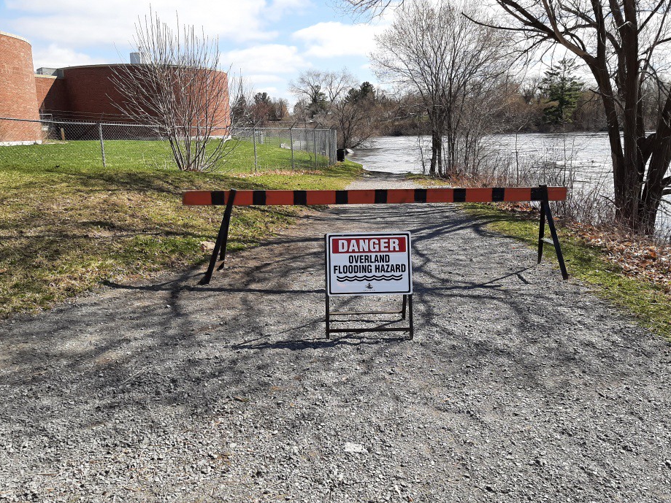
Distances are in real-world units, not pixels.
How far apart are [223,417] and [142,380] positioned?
0.89 m

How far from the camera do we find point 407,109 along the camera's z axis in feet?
110

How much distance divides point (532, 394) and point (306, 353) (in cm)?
186

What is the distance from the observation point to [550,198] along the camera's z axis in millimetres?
6946

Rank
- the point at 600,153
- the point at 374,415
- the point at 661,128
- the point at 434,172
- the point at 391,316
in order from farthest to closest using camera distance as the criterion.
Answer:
the point at 600,153 > the point at 434,172 > the point at 661,128 > the point at 391,316 > the point at 374,415

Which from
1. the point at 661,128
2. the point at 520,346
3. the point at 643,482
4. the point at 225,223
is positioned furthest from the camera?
the point at 661,128

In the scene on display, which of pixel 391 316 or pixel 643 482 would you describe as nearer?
pixel 643 482

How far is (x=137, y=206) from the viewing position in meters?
9.60

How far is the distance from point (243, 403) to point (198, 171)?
456 inches

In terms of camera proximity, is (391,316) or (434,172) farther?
(434,172)

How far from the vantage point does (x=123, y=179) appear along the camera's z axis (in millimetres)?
11258

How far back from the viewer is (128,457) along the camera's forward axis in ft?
9.96

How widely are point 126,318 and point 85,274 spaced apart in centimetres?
165

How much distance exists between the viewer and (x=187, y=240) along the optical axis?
846cm

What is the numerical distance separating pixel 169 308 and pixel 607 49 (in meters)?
12.7

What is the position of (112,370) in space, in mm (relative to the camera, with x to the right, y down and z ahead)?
(-1771, 944, 4132)

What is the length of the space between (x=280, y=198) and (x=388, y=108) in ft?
136

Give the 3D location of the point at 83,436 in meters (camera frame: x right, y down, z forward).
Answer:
(-1.57, 1.15, 3.24)

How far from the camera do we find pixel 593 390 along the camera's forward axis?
3824 mm

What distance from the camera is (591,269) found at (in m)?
7.24

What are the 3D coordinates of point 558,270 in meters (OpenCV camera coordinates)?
(3.12, 0.27, 7.20)

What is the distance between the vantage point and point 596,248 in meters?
8.58
